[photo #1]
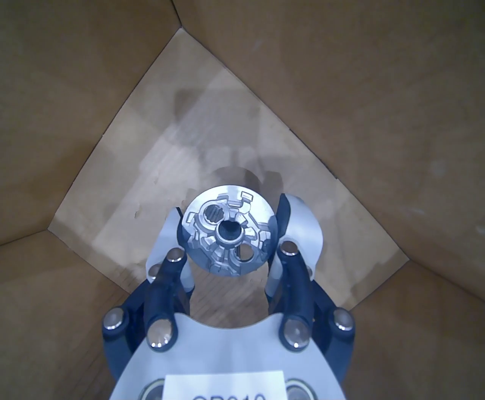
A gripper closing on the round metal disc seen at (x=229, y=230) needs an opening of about 5.3 centimeters.
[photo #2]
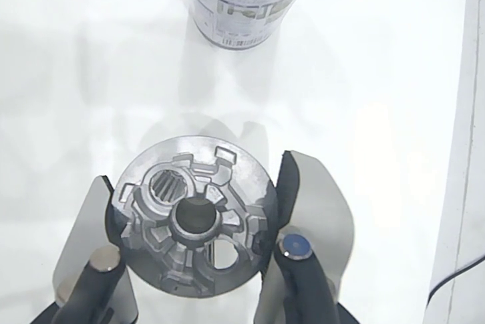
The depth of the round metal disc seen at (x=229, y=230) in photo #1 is 10.3 centimeters.
